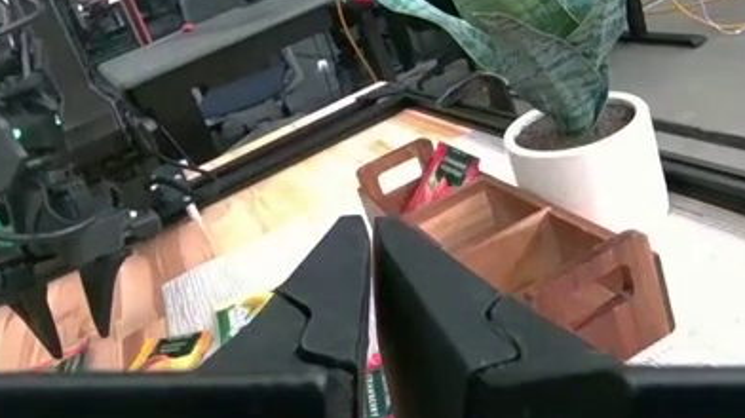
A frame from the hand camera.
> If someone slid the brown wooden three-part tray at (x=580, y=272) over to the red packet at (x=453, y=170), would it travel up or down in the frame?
Up.
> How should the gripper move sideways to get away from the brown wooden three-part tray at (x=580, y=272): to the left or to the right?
Left.
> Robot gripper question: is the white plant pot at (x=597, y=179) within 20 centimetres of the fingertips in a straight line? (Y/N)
N.
